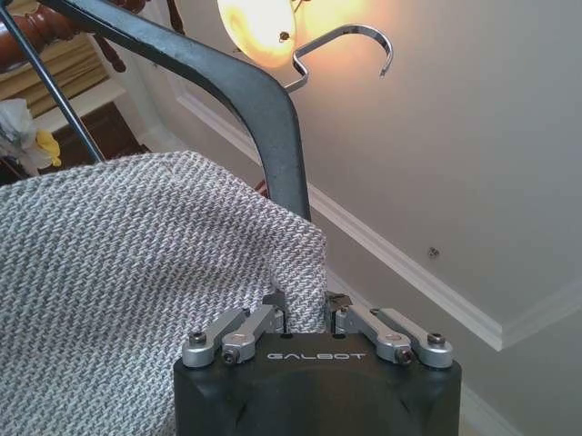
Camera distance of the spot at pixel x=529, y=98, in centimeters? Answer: approx. 142.6 centimeters
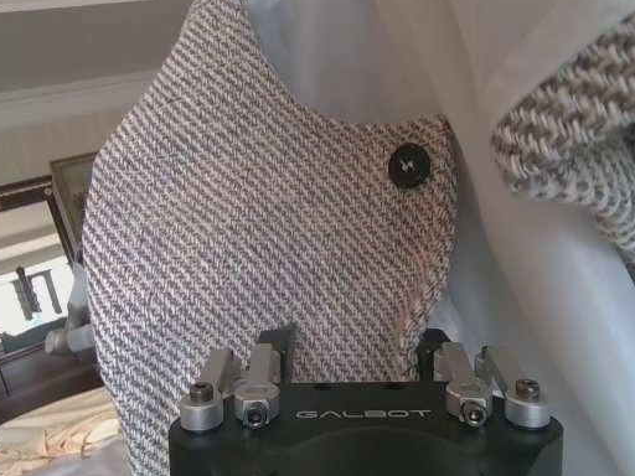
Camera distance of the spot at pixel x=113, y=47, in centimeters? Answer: approx. 314.5 centimeters
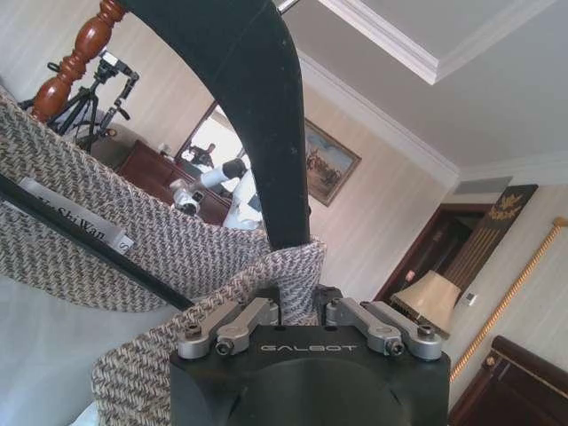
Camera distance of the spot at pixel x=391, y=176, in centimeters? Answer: approx. 363.7 centimeters
